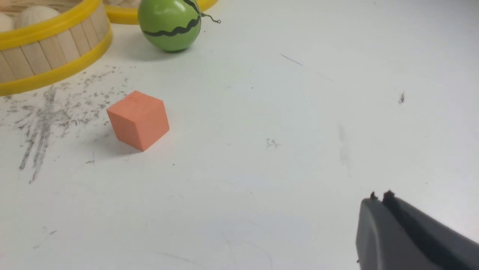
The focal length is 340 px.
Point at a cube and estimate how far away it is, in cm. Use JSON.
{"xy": [137, 113], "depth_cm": 29.1}
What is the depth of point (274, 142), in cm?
30.7
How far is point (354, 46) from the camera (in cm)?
42.6
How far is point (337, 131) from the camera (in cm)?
31.4
